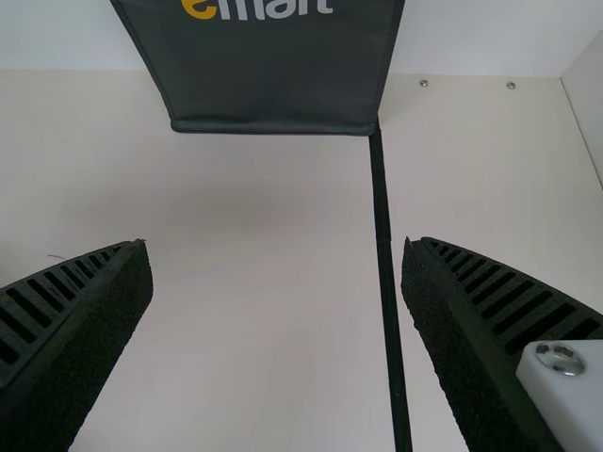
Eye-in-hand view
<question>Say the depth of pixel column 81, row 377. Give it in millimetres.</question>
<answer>I'd estimate 76 millimetres.</answer>
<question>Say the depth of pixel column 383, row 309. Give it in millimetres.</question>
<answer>I'd estimate 429 millimetres.</answer>
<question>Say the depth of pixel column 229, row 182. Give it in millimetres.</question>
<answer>I'd estimate 500 millimetres.</answer>
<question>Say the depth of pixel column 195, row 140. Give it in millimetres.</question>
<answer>I'd estimate 529 millimetres.</answer>
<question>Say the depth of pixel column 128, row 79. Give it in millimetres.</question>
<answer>I'd estimate 580 millimetres.</answer>
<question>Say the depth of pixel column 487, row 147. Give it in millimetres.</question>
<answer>I'd estimate 528 millimetres.</answer>
